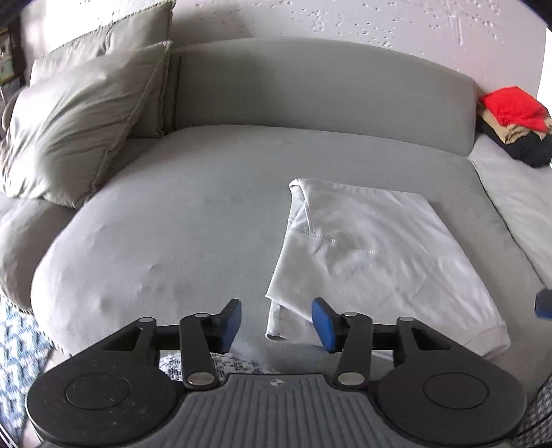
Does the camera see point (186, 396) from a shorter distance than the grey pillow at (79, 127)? yes
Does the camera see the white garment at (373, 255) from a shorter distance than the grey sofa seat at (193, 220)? yes
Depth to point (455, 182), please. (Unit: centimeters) 41.5 cm
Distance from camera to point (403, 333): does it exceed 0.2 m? no
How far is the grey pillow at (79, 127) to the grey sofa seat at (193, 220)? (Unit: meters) 0.401 m
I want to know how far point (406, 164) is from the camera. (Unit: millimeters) 448 mm
